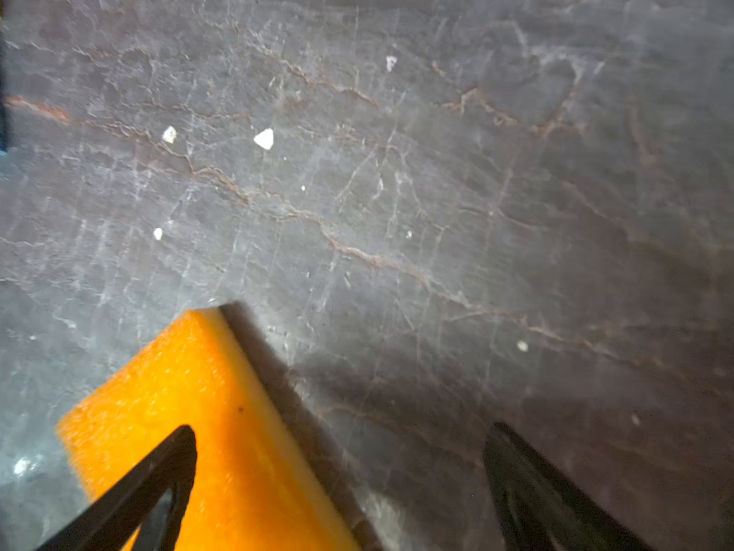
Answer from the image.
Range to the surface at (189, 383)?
10.7 centimeters
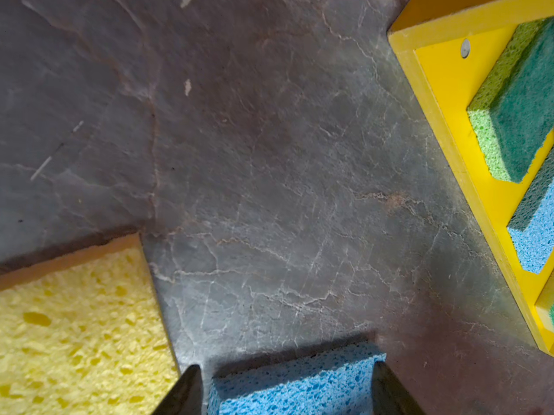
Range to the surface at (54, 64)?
9.9 centimeters
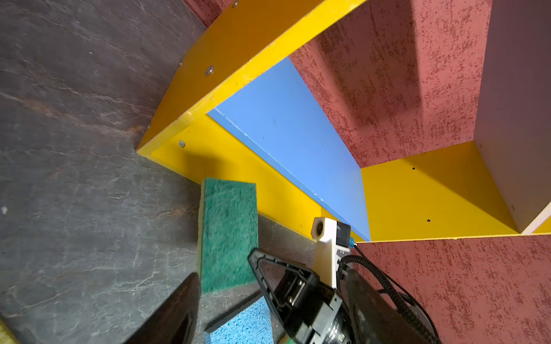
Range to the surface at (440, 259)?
65.3 centimeters
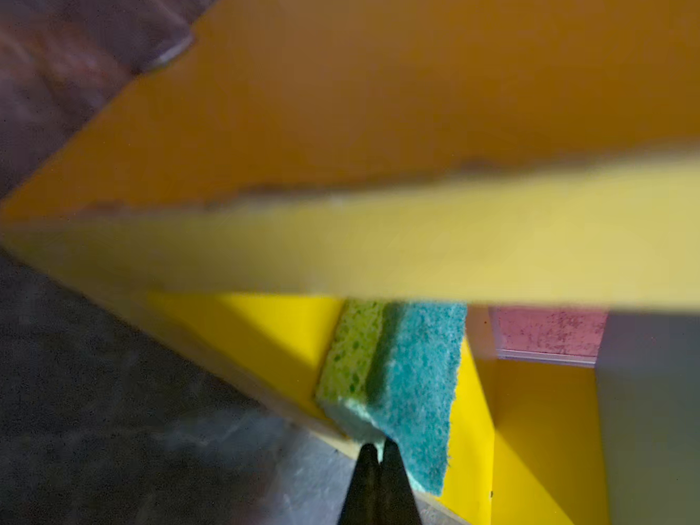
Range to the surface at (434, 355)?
11.9 centimeters
